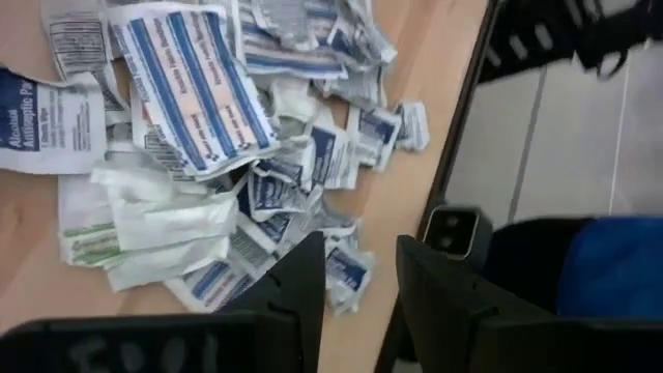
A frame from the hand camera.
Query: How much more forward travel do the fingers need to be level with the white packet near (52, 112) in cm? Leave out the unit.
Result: 5.2
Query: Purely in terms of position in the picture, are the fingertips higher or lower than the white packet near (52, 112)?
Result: lower
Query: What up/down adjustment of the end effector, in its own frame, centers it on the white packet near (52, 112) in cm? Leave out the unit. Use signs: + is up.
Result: 3.7
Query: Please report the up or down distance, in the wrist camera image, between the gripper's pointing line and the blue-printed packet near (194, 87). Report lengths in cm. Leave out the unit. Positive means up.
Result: 4.6
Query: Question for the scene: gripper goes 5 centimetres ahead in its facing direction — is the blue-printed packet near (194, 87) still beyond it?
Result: yes
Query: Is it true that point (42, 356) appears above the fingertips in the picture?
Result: no
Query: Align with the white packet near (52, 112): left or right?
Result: left
